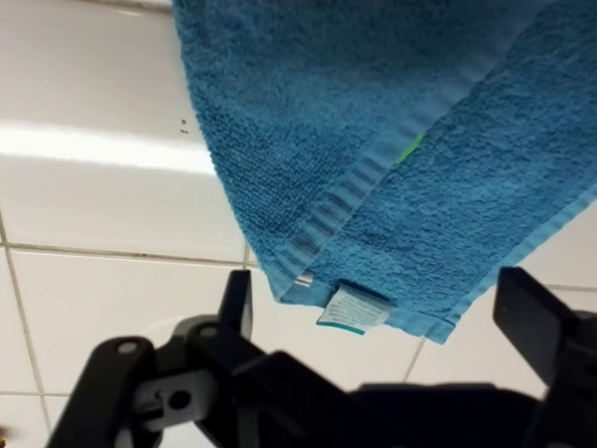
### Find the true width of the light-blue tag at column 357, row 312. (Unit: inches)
Roughly 1.3 in.

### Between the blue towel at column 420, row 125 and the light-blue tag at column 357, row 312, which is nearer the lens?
The blue towel.

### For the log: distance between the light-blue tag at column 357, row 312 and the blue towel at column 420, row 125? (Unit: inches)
Roughly 4.3 in.

